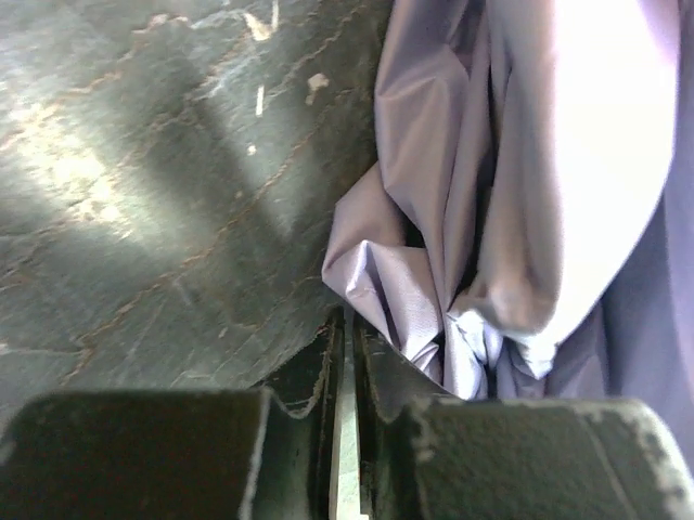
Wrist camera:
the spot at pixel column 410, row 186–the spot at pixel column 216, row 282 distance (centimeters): 6.7
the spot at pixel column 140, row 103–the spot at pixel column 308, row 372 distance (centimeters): 6.8
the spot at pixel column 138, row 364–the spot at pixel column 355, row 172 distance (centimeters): 9.4
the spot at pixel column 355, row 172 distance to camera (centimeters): 15.5
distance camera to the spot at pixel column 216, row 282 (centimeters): 11.9
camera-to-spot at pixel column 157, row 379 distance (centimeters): 11.2
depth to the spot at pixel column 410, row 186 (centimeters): 13.8
